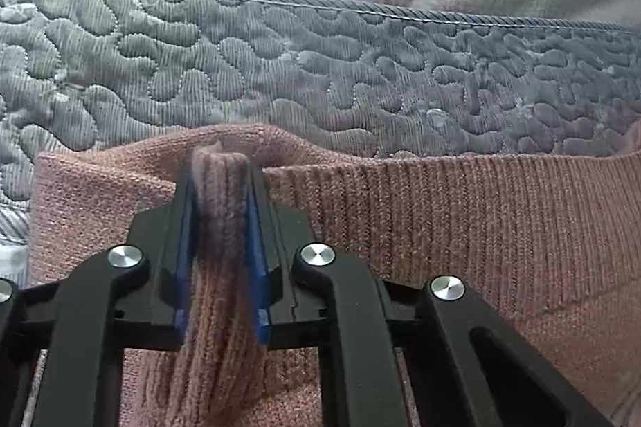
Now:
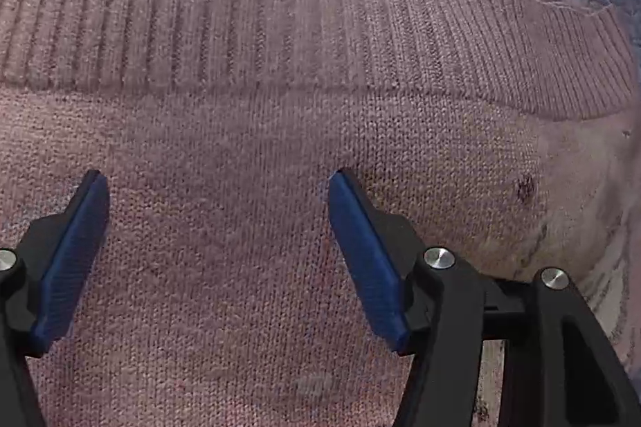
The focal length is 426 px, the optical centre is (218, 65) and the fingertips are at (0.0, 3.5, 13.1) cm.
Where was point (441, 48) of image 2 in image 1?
[589, 250]
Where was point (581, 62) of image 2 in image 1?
out of view
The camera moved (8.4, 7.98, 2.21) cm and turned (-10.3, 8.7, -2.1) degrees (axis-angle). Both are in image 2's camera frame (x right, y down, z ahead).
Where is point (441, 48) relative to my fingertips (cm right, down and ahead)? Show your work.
Same point in image 1: (589, 250)
Lens distortion: too large to triangulate
Depth by eye ≈ 14.6 cm
Right of the camera ≈ 8.5 cm
Down from the camera ≈ -0.6 cm
Offset = (right, down, depth) − fingertips = (8.5, -0.6, 14.6) − (0.0, 3.5, 13.1) = (8.5, -4.1, 1.5) cm
Between the fingers? no
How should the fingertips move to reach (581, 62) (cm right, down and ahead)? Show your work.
Same point in image 1: out of view, so can't triangulate
Depth by eye ≈ 19.6 cm
Right of the camera ≈ 23.0 cm
Down from the camera ≈ -0.2 cm
Offset = (right, down, depth) − fingertips = (23.0, -0.2, 19.6) − (0.0, 3.5, 13.1) = (23.0, -3.7, 6.5) cm
Between the fingers? no
